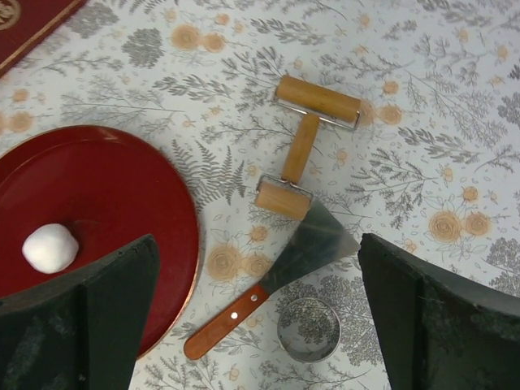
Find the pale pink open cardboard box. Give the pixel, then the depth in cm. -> I don't see any pale pink open cardboard box in this image.
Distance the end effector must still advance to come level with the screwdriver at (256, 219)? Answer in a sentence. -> There isn't a screwdriver in this view.
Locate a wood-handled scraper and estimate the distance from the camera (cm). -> (270, 280), 42 cm
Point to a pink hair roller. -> I can't tell, because I don't see any pink hair roller.
